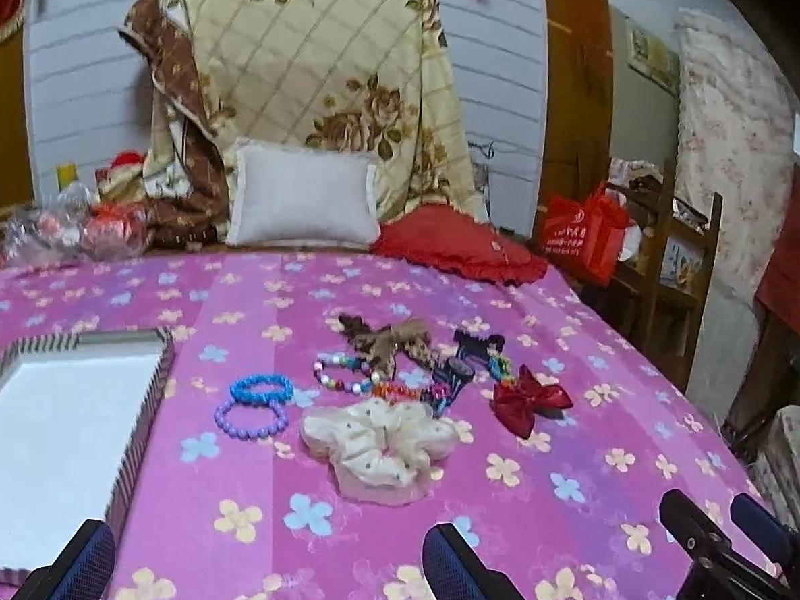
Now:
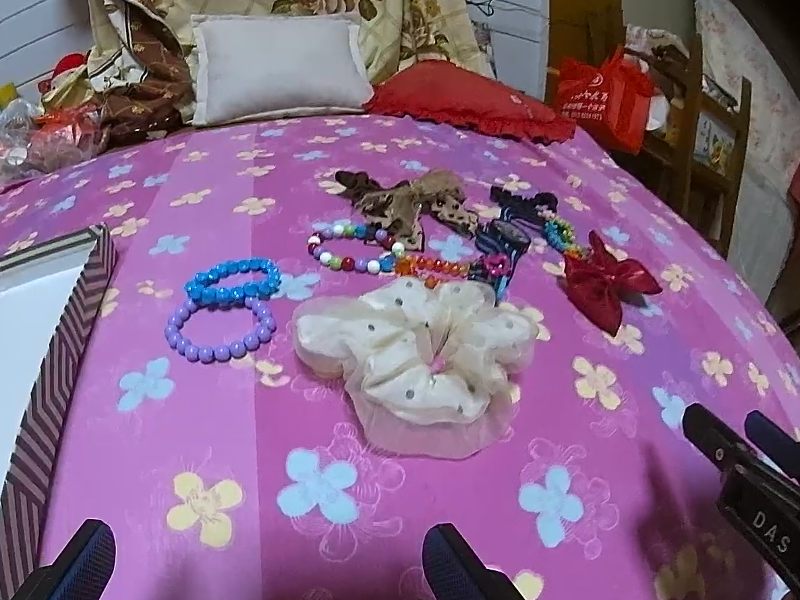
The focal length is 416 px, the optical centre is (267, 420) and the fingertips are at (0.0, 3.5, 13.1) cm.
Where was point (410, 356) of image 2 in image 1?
[370, 444]
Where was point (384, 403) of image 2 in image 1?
[352, 471]
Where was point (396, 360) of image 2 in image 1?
[362, 445]
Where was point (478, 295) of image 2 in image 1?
[422, 411]
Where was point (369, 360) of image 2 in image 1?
[346, 444]
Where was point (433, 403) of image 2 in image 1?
[381, 472]
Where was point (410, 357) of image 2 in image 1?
[370, 444]
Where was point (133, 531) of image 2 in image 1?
[189, 529]
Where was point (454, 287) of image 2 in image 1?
[406, 406]
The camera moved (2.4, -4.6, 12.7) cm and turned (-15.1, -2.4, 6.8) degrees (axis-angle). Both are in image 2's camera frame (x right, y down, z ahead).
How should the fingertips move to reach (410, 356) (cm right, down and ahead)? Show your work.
Match in image 1: (370, 444)
Lens distortion: too large to triangulate
Depth by eye: about 18.5 cm
Right of the camera: about 6.7 cm
Down from the camera: about -3.0 cm
From the fingertips = (right, down, depth) - fingertips = (6.7, -3.0, 18.5) - (0.0, 3.5, 13.1) = (6.7, -6.5, 5.4) cm
Would closing now pinch that exact spot? no
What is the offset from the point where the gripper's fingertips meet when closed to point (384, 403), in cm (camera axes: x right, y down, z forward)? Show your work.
Match in image 1: (352, 471)
Lens distortion: small
Corrected for the turn = (352, 471) rotated by (15.1, 2.4, -6.8) degrees = (370, 349)
Disparity in y = 349 - 403 = -54 px
Pixels from centre = 349 - 420 = -71 px
Depth = (focal length * move down - pixels from centre * move ahead) / disparity = (416 * (-4.6) - (-71) * 12.7) / (-54) = (-1913.6 - (-901.7)) / (-54) = -1011.9 / (-54) = 18.7 cm
Right of the camera: about 5.4 cm
Down from the camera: about -0.7 cm
From the fingertips = (right, down, depth) - fingertips = (5.4, -0.7, 18.7) - (0.0, 3.5, 13.1) = (5.4, -4.2, 5.6) cm
Would closing now pinch that exact spot? no
